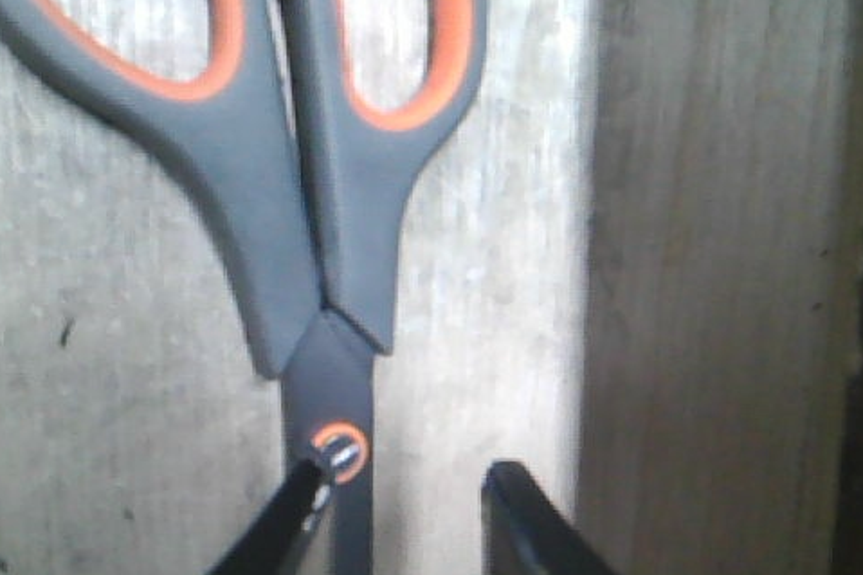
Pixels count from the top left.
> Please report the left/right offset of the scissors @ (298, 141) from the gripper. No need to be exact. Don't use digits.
Left by two centimetres
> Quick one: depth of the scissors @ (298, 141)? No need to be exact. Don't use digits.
Fifteen centimetres
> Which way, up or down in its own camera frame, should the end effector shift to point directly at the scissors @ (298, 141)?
Up
